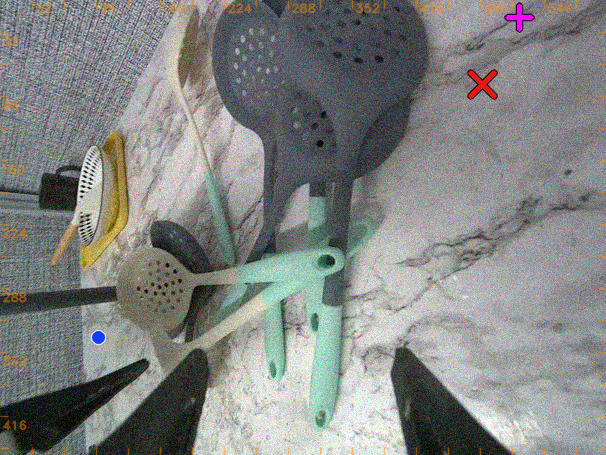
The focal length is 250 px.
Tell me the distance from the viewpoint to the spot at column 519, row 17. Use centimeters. around 14.8 cm
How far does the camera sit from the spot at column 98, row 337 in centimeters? around 59.4 cm
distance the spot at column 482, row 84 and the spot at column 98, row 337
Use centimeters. around 80.2 cm
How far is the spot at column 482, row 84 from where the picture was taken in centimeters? around 15.8 cm
